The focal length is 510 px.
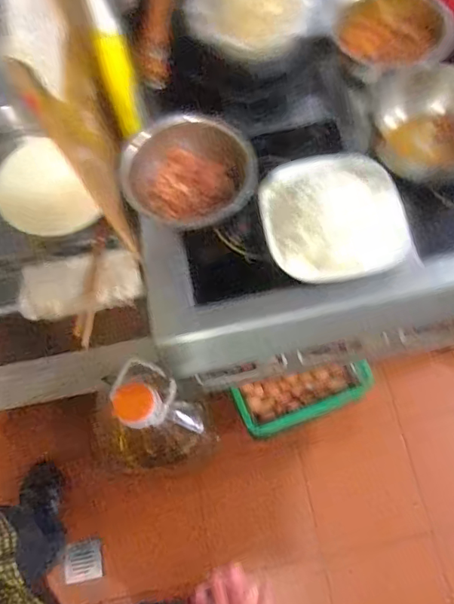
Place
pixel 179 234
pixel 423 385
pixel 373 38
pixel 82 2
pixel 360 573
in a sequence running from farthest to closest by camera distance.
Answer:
pixel 423 385, pixel 360 573, pixel 373 38, pixel 179 234, pixel 82 2

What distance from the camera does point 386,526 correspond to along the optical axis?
4.667 feet

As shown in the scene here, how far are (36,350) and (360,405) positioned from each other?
965 millimetres

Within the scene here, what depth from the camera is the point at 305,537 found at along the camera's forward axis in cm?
145.1

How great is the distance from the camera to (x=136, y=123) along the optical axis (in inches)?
34.39

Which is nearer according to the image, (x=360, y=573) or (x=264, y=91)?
(x=264, y=91)

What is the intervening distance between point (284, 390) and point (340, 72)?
0.81 m

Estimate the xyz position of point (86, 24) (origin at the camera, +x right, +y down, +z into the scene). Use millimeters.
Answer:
(-189, -375, 694)

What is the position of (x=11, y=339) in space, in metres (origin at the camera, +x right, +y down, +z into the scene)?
(-0.455, 0.079, 1.094)

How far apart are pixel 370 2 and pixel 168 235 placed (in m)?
0.56

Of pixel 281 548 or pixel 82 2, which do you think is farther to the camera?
pixel 281 548

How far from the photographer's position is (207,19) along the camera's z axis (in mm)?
760

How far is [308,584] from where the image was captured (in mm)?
1381

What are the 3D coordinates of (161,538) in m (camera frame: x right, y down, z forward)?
(-0.198, 0.717, 1.542)

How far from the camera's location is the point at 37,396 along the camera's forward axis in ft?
4.62

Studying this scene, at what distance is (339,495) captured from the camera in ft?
4.85

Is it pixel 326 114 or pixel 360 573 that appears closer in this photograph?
pixel 326 114

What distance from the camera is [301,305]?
795 millimetres

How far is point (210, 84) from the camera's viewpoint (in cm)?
84.2

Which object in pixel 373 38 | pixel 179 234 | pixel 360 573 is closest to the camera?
pixel 179 234

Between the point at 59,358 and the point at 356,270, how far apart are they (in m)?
0.71

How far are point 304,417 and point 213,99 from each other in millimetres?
787

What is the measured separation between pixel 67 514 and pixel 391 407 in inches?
41.05
